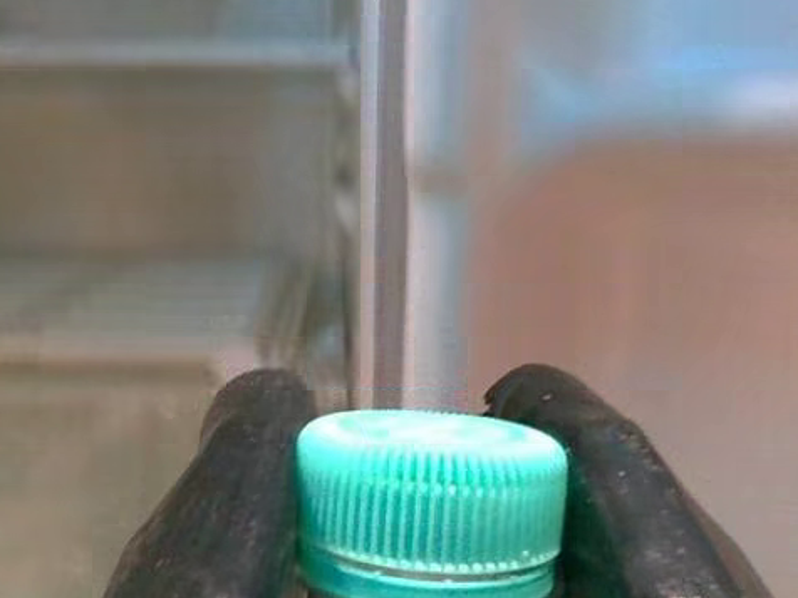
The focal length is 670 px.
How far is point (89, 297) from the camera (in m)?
0.460
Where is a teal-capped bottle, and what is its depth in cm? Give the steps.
Location: (428, 515)
Endpoints: (309, 587), (552, 587)
Size in pixels = 552 - 309 = 243 px
True size ~ 2.5 cm
Depth = focal length * true size / size in pixels = 670 * 2.5 / 243 = 6.9 cm
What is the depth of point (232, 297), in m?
0.445
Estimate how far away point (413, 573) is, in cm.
6.6
